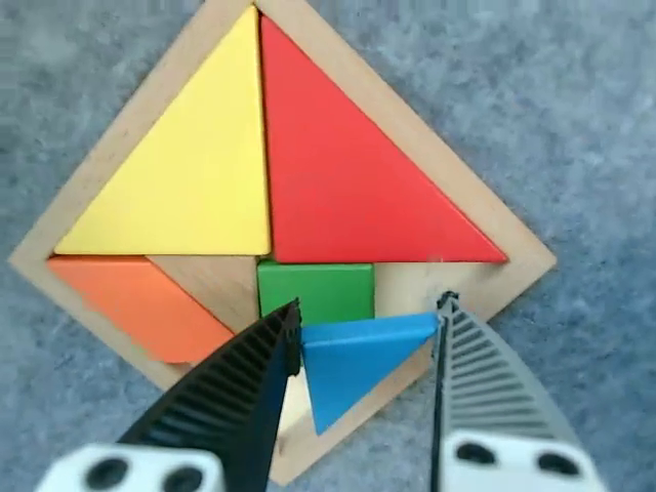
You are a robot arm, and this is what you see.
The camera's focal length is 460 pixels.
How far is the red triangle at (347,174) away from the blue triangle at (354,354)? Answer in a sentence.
Measured point to point, the red triangle at (347,174) and the blue triangle at (354,354) are 5.0 cm apart.
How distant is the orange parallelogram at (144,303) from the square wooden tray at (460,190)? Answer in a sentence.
A string stretched from the square wooden tray at (460,190) to the orange parallelogram at (144,303) would measure 10.3 cm.
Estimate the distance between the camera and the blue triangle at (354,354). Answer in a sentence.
The blue triangle at (354,354) appears at a camera distance of 12.3 cm.
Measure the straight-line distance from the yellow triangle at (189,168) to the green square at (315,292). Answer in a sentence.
The yellow triangle at (189,168) and the green square at (315,292) are 5.2 cm apart.
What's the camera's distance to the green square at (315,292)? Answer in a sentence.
The green square at (315,292) has a depth from the camera of 14.2 cm.
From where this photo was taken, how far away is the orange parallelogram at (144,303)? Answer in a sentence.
From where the picture was taken, the orange parallelogram at (144,303) is about 14.8 cm away.
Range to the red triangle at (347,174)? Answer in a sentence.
From the lens, the red triangle at (347,174) is about 13.2 cm away.
